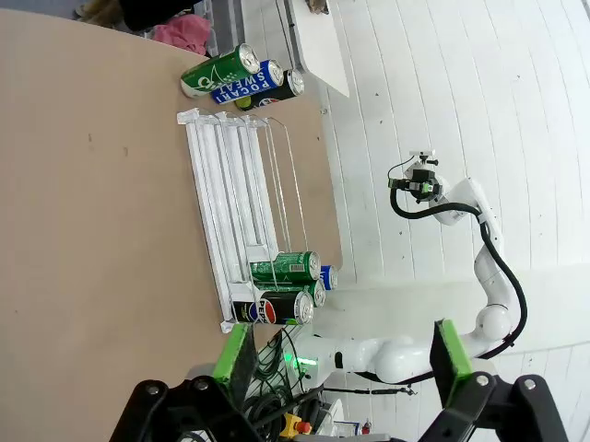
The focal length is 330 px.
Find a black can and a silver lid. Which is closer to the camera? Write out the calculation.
Black can: pixel (288, 308), depth: about 51.1 cm
Silver lid: pixel (249, 59), depth: about 46.0 cm
Comparison: 46.0 < 51.1
Answer: silver lid
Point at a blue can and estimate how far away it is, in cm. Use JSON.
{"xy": [269, 78], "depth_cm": 53.0}
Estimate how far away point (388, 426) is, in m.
2.053
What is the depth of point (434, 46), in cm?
159.4
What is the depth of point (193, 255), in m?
0.512
